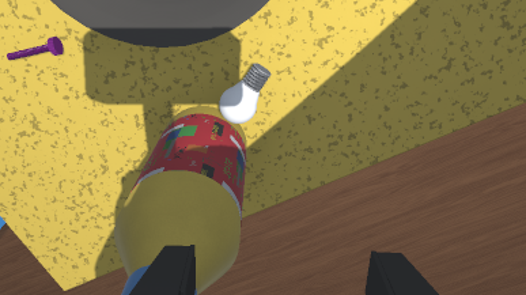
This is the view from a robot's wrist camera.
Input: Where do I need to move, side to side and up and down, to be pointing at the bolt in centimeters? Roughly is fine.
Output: 14 centimetres left, 3 centimetres up.
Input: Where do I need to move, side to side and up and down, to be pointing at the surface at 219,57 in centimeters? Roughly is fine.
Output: 3 centimetres left, 2 centimetres up.
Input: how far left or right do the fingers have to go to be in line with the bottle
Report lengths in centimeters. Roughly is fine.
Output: 4 centimetres left.
